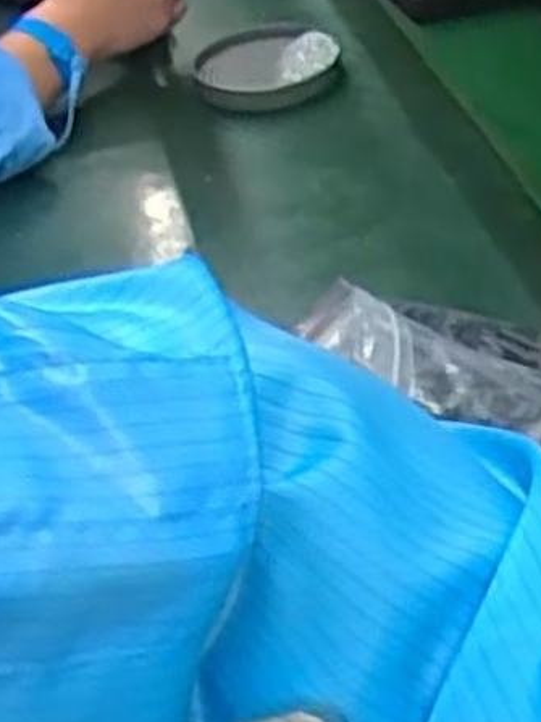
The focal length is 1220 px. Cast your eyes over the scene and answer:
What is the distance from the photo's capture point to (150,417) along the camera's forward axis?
0.287 meters

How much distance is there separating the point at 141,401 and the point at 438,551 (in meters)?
0.081

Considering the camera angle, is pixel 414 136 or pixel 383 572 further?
pixel 414 136

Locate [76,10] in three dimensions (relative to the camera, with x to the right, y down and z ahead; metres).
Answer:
(-0.151, -0.273, 0.930)

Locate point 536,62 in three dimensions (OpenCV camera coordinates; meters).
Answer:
(0.204, -0.228, 0.909)

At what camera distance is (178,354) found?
296 mm

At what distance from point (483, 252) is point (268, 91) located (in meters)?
0.226

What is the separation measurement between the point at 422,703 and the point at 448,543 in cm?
3.8

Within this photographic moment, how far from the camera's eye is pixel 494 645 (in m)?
0.291

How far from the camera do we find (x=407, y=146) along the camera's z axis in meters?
0.792

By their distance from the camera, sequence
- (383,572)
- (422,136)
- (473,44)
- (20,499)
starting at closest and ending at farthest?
(20,499), (383,572), (422,136), (473,44)

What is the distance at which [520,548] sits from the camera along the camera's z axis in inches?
11.77

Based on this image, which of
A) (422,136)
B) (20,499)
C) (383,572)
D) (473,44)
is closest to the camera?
(20,499)

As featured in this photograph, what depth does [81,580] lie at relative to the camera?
0.270 meters

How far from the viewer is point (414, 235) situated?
2.336 feet

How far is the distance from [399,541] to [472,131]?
557mm

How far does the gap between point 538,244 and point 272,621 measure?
447 millimetres

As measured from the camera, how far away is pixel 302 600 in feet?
0.984

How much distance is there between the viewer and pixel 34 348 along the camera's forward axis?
28.3 cm

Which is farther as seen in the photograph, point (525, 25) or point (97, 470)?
point (525, 25)

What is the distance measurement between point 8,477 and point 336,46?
68.7 centimetres

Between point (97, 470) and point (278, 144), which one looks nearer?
point (97, 470)

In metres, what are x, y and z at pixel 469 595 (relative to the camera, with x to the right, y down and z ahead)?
(0.048, 0.055, 0.298)
